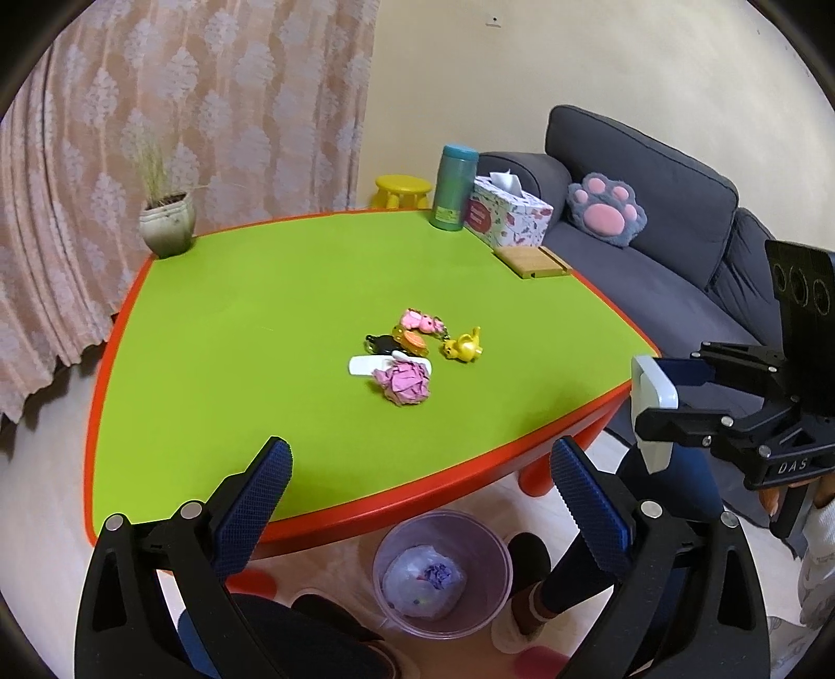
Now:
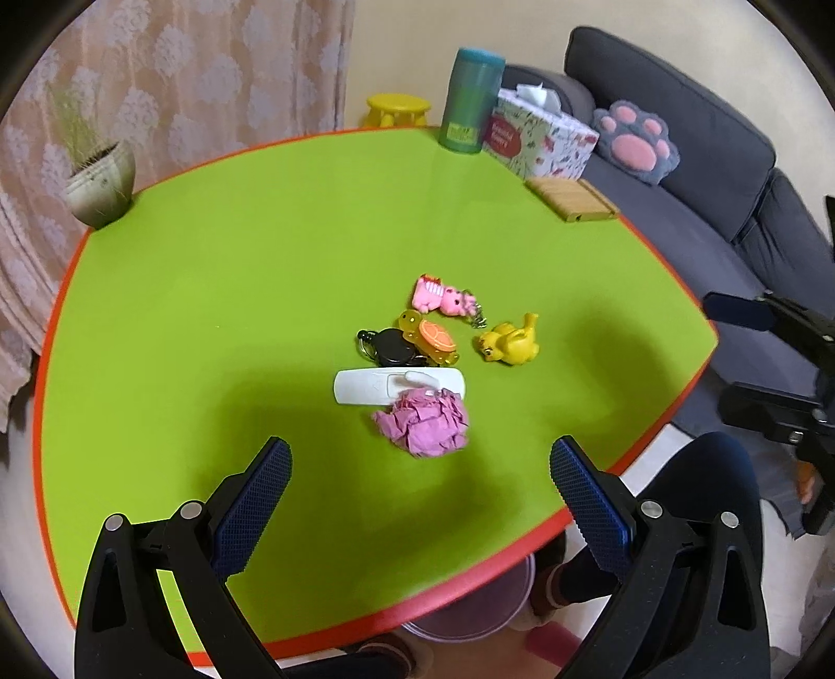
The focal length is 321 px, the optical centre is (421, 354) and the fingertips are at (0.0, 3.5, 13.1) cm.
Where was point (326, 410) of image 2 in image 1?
[341, 381]
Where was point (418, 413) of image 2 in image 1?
[398, 368]
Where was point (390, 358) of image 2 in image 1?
[385, 350]
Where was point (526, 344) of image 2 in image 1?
[473, 346]
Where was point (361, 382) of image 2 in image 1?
[367, 362]
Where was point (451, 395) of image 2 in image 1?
[420, 364]
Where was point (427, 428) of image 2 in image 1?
[403, 376]
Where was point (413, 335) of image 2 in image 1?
[400, 338]
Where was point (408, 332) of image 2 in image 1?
[397, 337]
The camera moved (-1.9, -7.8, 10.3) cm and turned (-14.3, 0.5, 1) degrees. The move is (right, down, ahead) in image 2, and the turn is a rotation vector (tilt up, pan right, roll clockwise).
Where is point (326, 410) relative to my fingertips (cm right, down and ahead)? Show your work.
Same point in image 1: (341, 381)
Lens distortion: small
Without the rotation = (341, 381) rotated by (14.3, -0.5, -1) degrees = (337, 302)
Parallax in y = 302 - 410 = -108 px
Pixels from centre = 302 - 354 = -52 px
Depth = (focal length * move down - pixels from centre * move ahead) / parallax = (321 * (-7.8) - (-52) * 10.3) / (-108) = (-2503.8 - (-535.6)) / (-108) = -1968.2 / (-108) = 18.2 cm
Right of the camera ≈ -5.6 cm
Down from the camera ≈ 3.3 cm
From the fingertips = (right, down, depth) - fingertips = (-5.6, 3.3, 18.2) - (0.0, 3.5, 13.1) = (-5.6, -0.2, 5.1) cm
If I closed now, would that point be between the fingertips? no
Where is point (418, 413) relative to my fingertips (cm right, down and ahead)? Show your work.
Same point in image 1: (398, 368)
Lens distortion: small
Without the rotation = (398, 368) rotated by (14.3, -0.5, -1) degrees = (394, 287)
Parallax in y = 287 - 413 = -126 px
Pixels from centre = 287 - 354 = -67 px
Depth = (focal length * move down - pixels from centre * move ahead) / parallax = (321 * (-7.8) - (-67) * 10.3) / (-126) = (-2503.8 - (-690.1)) / (-126) = -1813.7 / (-126) = 14.4 cm
Right of the camera = (x - centre x) * depth / focal length = (418 - 421) * 14.4 / 321 = -0.1 cm
Down from the camera = (y - centre y) * depth / focal length = (413 - 354) * 14.4 / 321 = 2.6 cm
From the fingertips = (right, down, depth) - fingertips = (-0.1, 2.6, 14.4) - (0.0, 3.5, 13.1) = (-0.1, -0.9, 1.3) cm
If I closed now, would that point be between the fingertips? no
